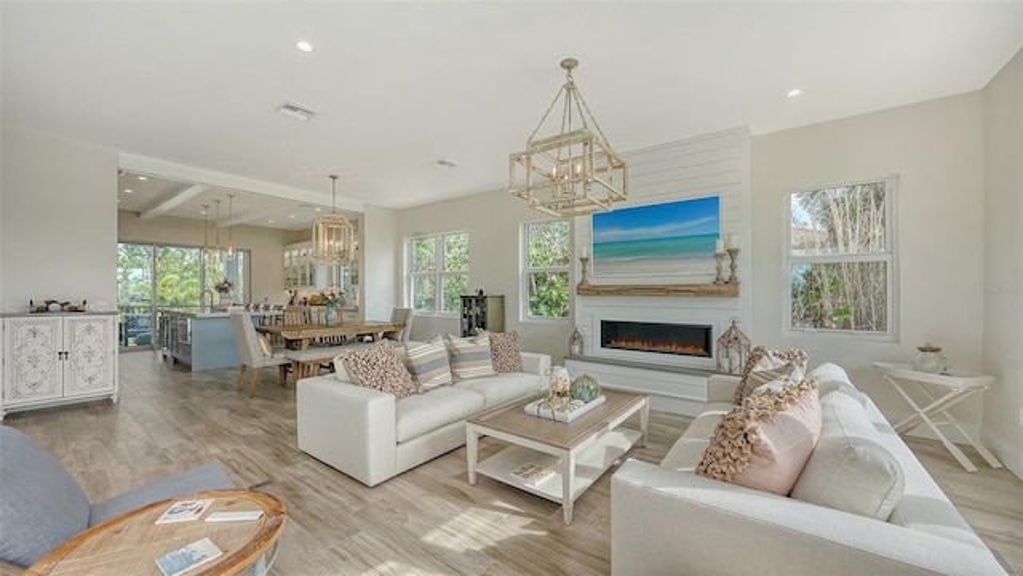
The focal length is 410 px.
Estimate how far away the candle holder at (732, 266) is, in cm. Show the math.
Edges: (733, 248), (733, 284)
True size ≈ 36.1 cm
Size in the image = 284 - 248 = 36 px
Distance = focal length * true size / size in the image = 410 * 36.1 / 36 = 411.1 cm
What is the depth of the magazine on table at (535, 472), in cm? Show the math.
Edges: (513, 470), (550, 478)
True size ≈ 23.4 cm
Size in the image = sqrt((550 - 513)^2 + (478 - 470)^2) = 38 px
Distance = focal length * true size / size in the image = 410 * 23.4 / 38 = 252.5 cm
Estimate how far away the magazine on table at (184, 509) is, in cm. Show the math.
Edges: (155, 523), (214, 499)
True size ≈ 21.5 cm
Size in the image = sqrt((214 - 155)^2 + (523 - 499)^2) = 64 px
Distance = focal length * true size / size in the image = 410 * 21.5 / 64 = 137.7 cm
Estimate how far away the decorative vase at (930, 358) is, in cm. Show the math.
Edges: (913, 362), (946, 362)
True size ≈ 26.1 cm
Size in the image = 946 - 913 = 33 px
Distance = focal length * true size / size in the image = 410 * 26.1 / 33 = 324.3 cm
